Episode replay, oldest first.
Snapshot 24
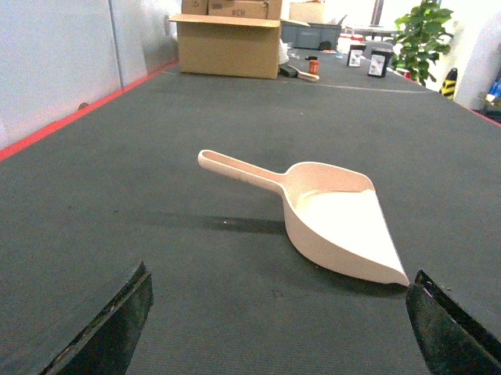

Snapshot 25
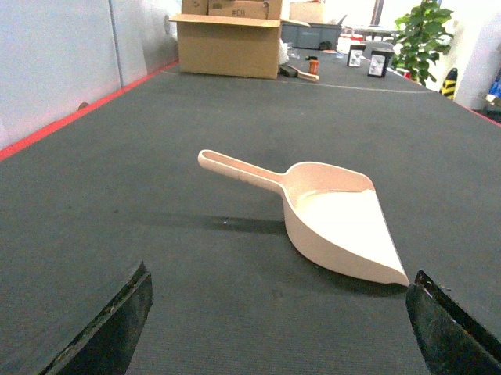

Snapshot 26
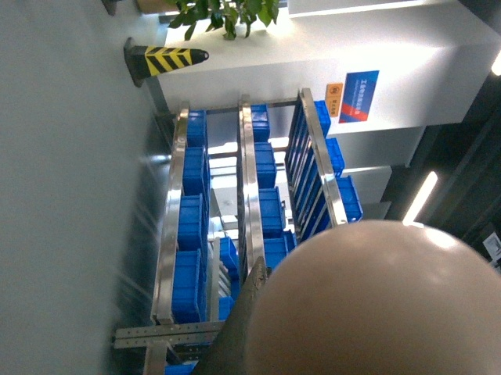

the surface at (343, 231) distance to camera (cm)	8.5
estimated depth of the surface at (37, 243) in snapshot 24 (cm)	40.9
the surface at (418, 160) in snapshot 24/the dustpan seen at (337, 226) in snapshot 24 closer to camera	dustpan seen at (337, 226) in snapshot 24
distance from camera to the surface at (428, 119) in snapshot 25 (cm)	104.0
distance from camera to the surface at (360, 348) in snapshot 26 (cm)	6.4
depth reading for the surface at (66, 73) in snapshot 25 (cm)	86.3
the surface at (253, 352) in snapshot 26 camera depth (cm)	7.6
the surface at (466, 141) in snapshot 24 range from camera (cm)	87.3
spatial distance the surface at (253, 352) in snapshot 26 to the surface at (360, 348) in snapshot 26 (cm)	2.6
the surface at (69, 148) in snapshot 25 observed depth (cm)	68.1
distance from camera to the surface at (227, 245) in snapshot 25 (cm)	42.6
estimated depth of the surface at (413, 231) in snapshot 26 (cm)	8.1
